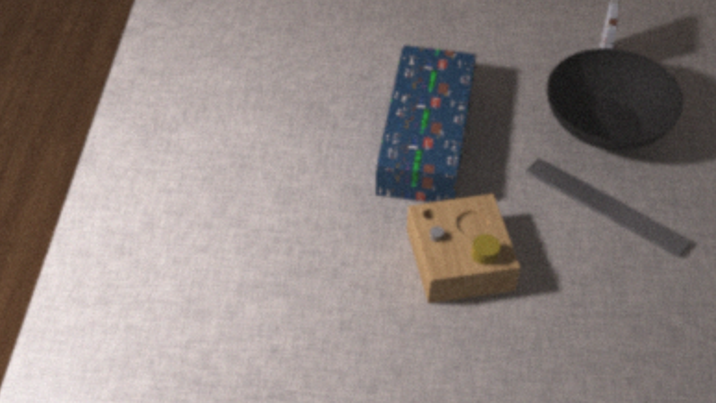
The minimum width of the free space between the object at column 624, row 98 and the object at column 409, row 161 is 7.9 cm.
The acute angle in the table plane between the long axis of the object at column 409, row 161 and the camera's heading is 9°.
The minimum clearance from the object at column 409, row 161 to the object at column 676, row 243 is 6.9 cm.
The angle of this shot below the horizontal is 49°.
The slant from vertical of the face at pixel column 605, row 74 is 42°.
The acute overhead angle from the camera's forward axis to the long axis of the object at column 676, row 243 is 52°.
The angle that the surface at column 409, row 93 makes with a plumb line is 90°.
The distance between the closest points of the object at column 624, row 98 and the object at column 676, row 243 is 3.6 cm.
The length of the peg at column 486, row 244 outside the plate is 1.5 cm.
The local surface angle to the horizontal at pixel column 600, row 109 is 0°.
